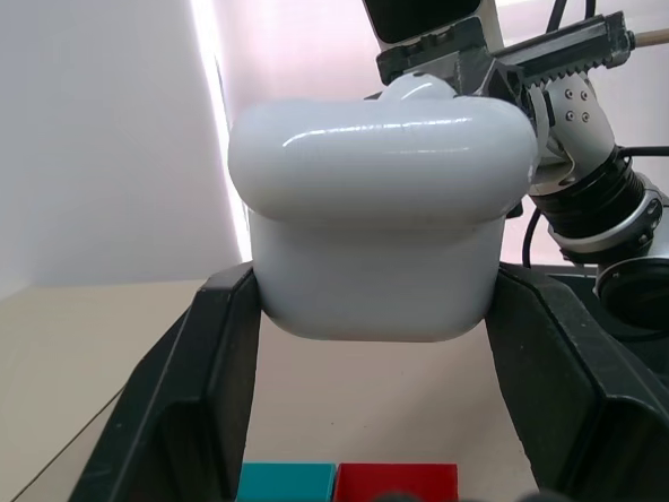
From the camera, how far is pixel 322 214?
0.242ft

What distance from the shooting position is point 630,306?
28.5 centimetres

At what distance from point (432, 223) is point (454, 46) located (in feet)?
0.36

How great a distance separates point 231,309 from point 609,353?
0.190ft

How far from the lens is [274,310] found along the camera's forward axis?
0.09 meters

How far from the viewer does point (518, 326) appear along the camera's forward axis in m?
0.08

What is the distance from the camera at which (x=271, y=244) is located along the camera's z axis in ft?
0.28

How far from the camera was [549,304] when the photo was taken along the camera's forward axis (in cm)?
7.3

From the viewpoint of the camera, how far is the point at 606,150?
0.822 feet

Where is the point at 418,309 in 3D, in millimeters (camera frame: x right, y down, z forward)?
(17, 12, 90)

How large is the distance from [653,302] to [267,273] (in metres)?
0.28

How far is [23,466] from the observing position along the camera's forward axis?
0.35m

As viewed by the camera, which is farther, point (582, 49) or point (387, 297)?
point (582, 49)

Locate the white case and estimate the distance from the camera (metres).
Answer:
[378, 223], 0.075 metres

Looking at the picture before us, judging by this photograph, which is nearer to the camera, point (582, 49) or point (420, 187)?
point (420, 187)

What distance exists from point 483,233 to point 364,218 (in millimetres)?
23

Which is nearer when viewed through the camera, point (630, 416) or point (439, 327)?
point (630, 416)

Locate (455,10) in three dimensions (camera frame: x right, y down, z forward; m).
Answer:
(0.043, -0.085, 0.156)
